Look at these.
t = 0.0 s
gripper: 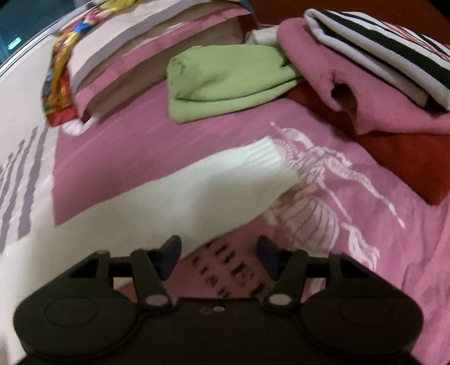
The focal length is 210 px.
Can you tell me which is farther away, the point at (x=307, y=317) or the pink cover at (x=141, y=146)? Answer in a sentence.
Of the point at (x=307, y=317) and the pink cover at (x=141, y=146), the one with the larger depth is the pink cover at (x=141, y=146).
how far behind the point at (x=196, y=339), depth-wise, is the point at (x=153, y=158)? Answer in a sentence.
The difference in camera distance, the point at (x=153, y=158) minus the point at (x=196, y=339), is 0.20 meters.
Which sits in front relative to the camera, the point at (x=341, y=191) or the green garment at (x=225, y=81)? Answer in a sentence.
Measured from the camera, the closer of the point at (x=341, y=191) and the green garment at (x=225, y=81) is the point at (x=341, y=191).
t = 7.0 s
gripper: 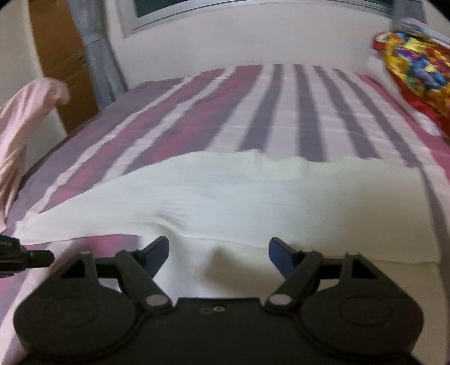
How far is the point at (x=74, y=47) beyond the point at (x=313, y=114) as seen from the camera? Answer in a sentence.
Depth-wise, the point at (x=74, y=47) exceeds the point at (x=313, y=114) by 0.62 meters.
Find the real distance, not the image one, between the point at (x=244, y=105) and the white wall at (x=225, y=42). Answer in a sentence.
The estimated distance from the white wall at (x=225, y=42) to the point at (x=244, y=105) is 0.69 meters.
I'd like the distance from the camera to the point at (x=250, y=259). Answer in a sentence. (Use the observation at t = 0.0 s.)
The depth of the point at (x=250, y=259) is 0.14 meters.
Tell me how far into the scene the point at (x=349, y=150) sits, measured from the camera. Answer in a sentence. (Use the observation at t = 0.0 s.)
Judging by eye, the point at (x=349, y=150) is 0.18 meters from the camera.
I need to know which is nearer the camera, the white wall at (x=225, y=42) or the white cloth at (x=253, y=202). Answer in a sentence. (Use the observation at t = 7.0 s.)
Between the white wall at (x=225, y=42) and the white cloth at (x=253, y=202), the one closer to the camera is the white cloth.
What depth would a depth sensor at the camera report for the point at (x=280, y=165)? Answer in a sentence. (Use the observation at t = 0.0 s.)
The point at (x=280, y=165) sits 0.19 meters from the camera.
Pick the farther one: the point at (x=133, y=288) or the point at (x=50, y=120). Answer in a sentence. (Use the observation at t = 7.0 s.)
Of the pair the point at (x=133, y=288) and the point at (x=50, y=120), the one farther out is the point at (x=50, y=120).
